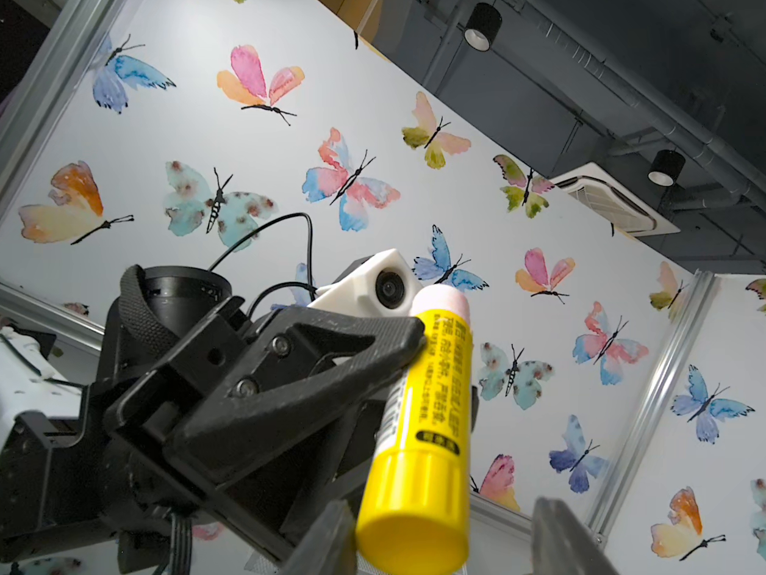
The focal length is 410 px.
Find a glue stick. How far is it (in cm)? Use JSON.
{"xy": [414, 512], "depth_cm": 7.8}
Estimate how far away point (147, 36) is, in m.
0.549
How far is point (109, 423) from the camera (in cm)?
12.7
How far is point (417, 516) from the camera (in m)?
0.078
